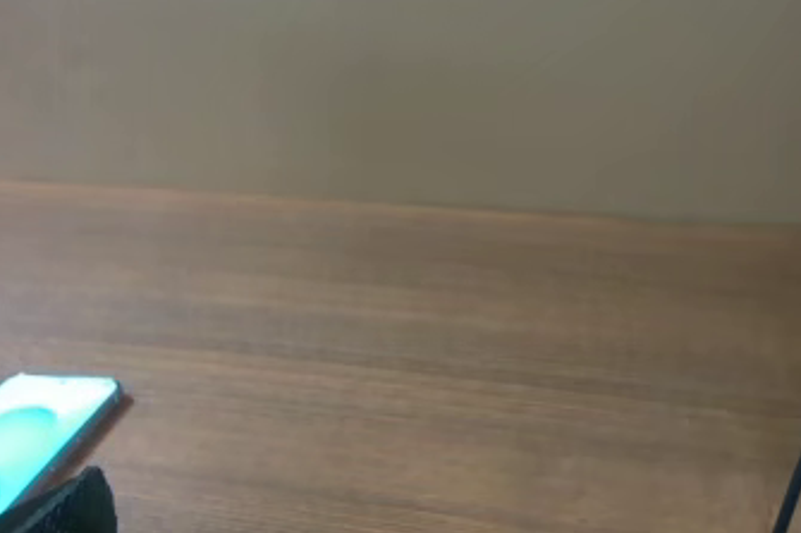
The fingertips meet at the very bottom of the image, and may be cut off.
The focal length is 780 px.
In the gripper's forward direction, the gap from the tips to the phone measures 21.8 centimeters.
The side offset from the fingertips to the phone works out to 23.5 centimeters left.
